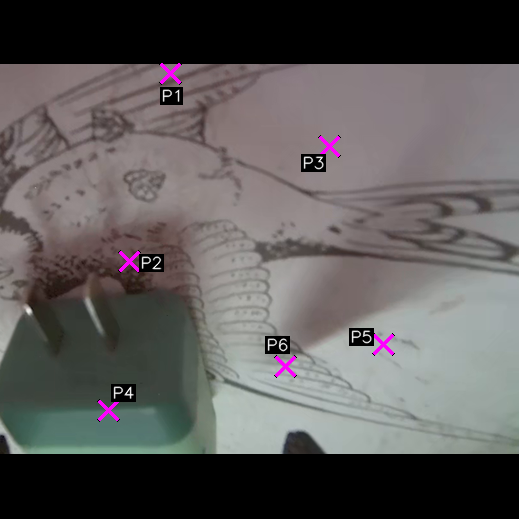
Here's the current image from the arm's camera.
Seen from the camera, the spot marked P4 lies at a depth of 80 millimeters.
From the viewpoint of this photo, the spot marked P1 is 68 millimeters away.
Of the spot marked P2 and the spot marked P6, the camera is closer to the spot marked P2.
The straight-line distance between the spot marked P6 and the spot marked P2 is 48 millimeters.
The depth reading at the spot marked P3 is 80 millimeters.
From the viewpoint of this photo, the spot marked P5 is 114 millimeters away.
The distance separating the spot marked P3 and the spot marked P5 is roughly 52 millimeters.
